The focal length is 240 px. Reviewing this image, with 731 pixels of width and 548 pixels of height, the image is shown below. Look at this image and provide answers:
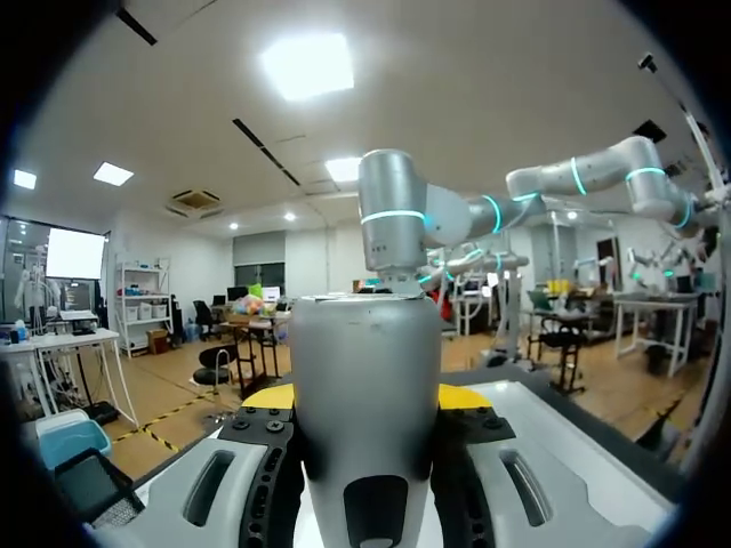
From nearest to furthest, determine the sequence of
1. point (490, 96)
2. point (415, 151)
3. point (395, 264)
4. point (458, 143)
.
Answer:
point (395, 264) < point (490, 96) < point (458, 143) < point (415, 151)

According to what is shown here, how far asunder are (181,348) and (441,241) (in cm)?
473.2

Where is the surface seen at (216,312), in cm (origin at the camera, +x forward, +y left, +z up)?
(477.6, 359.6, -70.0)

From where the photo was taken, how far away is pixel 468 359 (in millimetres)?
2793

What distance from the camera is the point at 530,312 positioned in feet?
6.521

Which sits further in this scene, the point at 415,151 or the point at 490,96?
the point at 415,151

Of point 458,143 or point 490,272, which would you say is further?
point 458,143

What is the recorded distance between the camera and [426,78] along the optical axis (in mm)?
1392

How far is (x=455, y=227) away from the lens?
381 millimetres

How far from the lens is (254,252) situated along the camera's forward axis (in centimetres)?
499.8

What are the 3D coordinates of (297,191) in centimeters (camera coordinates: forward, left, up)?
(356.6, 118.1, 146.1)

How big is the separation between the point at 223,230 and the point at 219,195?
169.0 cm

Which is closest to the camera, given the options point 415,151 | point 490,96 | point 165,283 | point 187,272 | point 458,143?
point 490,96

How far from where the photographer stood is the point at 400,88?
1.541 meters

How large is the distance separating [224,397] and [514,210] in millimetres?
2532

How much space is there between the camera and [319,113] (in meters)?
1.824

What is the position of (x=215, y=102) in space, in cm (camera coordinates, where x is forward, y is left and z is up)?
(131.0, 134.2, 155.3)

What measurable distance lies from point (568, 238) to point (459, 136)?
3714 mm

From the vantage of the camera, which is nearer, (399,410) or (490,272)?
(399,410)

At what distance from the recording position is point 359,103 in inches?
68.24

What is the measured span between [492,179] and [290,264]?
418.8cm

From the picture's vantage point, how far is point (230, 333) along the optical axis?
4.706 m

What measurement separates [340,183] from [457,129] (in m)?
1.945
